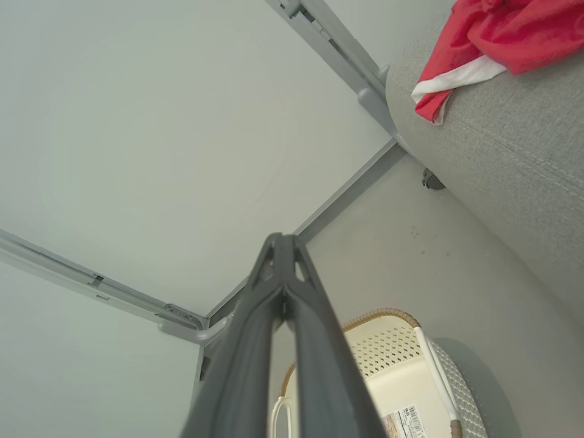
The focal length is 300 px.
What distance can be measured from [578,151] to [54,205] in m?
1.068

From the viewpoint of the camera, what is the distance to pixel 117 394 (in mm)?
757

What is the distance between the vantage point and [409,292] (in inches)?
24.69

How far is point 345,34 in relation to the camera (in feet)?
2.197

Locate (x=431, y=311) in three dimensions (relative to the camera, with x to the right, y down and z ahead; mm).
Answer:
(258, 172, 570)

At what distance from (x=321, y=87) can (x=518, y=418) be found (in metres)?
0.707

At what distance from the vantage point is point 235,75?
691 millimetres

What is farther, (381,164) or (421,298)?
(381,164)

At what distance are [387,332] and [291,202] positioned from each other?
1.616ft

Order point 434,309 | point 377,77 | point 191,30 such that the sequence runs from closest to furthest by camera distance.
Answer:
point 434,309 → point 191,30 → point 377,77

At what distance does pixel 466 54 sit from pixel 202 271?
3.062ft

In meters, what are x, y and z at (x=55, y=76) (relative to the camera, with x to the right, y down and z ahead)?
(-0.546, -0.329, 0.640)

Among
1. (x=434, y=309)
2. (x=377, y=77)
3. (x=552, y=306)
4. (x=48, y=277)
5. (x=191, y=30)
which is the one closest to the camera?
(x=552, y=306)

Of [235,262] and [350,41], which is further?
[235,262]

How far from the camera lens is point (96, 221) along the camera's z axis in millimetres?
857

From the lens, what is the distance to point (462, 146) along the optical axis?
1.007ft

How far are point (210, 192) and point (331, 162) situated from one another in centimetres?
35.6

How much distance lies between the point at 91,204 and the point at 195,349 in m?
0.582

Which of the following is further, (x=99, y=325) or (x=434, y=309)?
(x=99, y=325)

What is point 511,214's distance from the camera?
269 mm

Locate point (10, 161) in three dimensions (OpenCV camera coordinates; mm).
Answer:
(-749, -153, 728)

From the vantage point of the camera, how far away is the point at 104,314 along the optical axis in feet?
2.831

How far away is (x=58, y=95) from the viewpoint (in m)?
0.661
